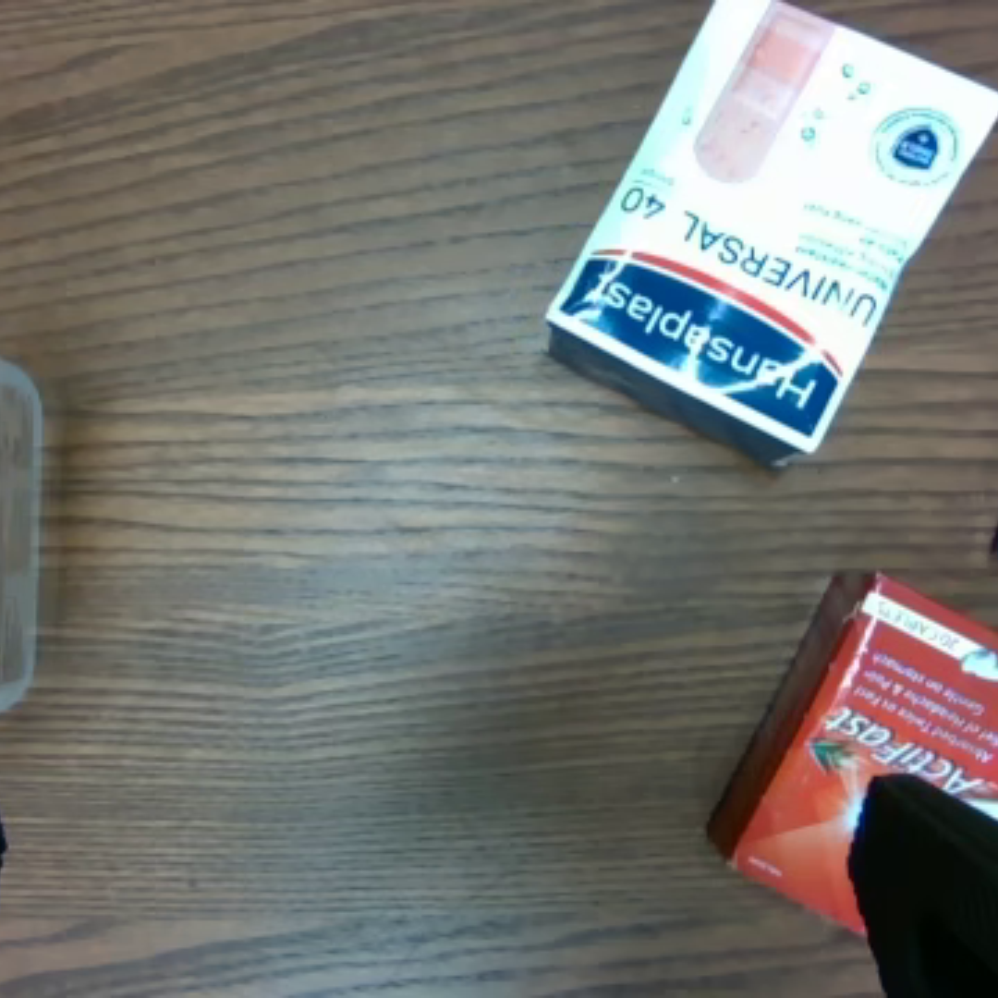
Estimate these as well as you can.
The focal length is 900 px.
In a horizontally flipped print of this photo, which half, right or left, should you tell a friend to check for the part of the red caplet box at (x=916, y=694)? Left.
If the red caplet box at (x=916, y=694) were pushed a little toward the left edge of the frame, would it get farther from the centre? No.
